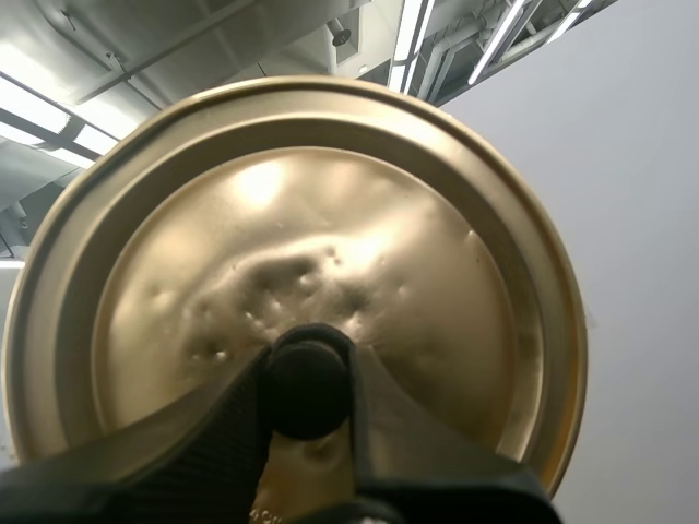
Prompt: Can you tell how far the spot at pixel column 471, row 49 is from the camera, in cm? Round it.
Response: Somewhere near 359 centimetres.

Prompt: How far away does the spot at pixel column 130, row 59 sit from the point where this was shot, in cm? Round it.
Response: It's roughly 238 centimetres from the lens.

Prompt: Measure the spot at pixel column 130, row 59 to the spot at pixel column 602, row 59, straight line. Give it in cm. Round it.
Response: My estimate is 256 centimetres.

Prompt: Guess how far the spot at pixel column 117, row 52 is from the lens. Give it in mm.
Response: 2312 millimetres.

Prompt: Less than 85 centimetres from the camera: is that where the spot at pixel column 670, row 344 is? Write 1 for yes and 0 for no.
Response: 1

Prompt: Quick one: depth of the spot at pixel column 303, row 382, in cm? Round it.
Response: I'd say 11 centimetres.

